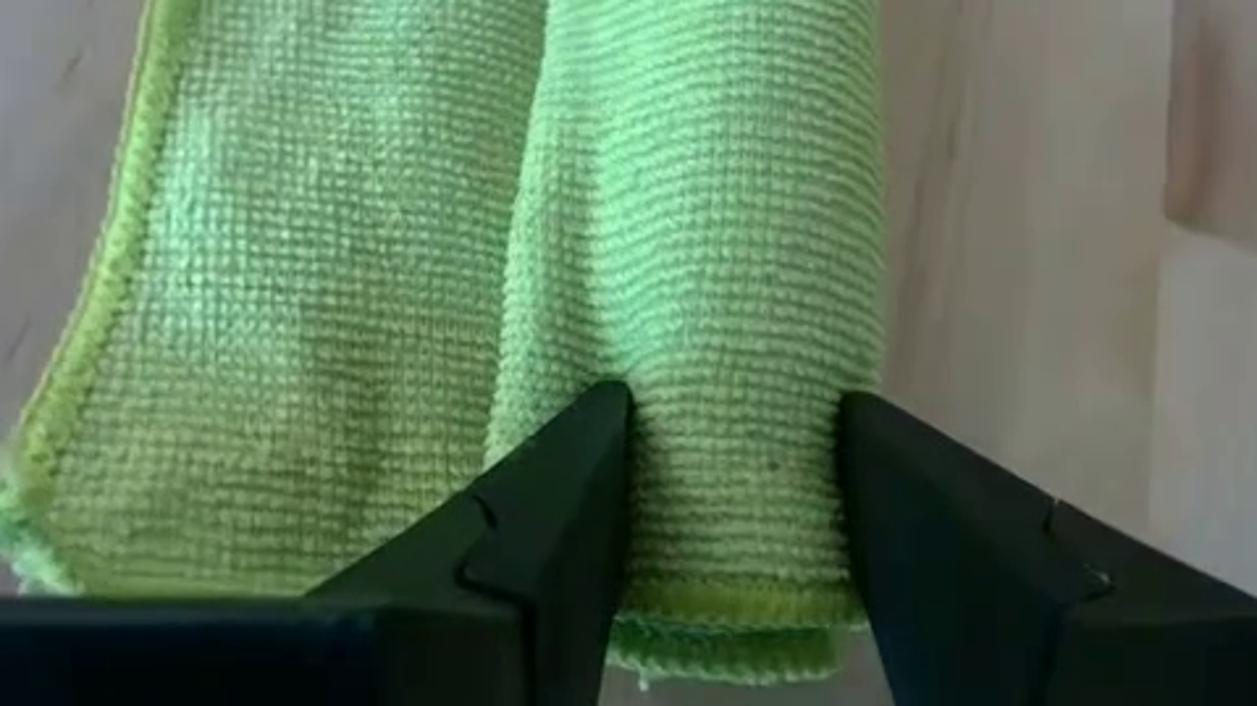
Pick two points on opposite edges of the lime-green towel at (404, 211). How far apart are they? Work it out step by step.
True size ≈ 9.9 cm
Endpoints: (113, 187), (879, 251)
Apparent size = √((879 − 113)² + (251 − 187)²) = 769 px
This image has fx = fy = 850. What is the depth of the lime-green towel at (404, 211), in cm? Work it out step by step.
Distance = focal length × true size ÷ apparent size = 850 × 9.9 ÷ 769 = 10.9 cm
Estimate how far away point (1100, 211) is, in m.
0.127
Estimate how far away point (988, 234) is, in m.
0.123
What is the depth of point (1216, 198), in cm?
13.0
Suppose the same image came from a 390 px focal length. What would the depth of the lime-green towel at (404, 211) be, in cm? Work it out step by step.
Distance = focal length × true size ÷ apparent size = 390 × 9.9 ÷ 769 = 5.0 cm
